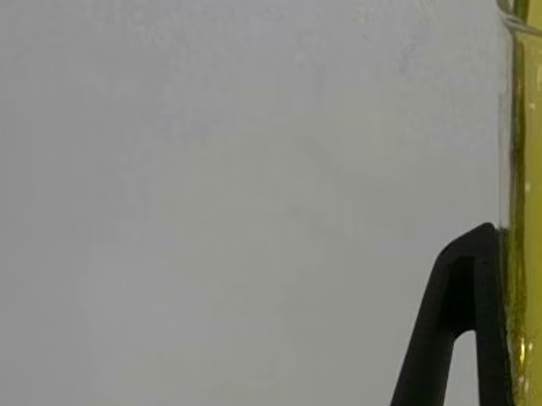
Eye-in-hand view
### Checking: how far is the spot at pixel (x=311, y=241) from my camera right now, in cm?
26.7 cm

### Checking: how far is the spot at pixel (x=91, y=67) from my camera right now, in cm?
25.1 cm

### Checking: how far is the spot at pixel (x=6, y=15) from my camera right now, in cm?
24.9 cm

### Checking: how far is the spot at pixel (x=118, y=222) from my camera right now, in cm?
29.7 cm

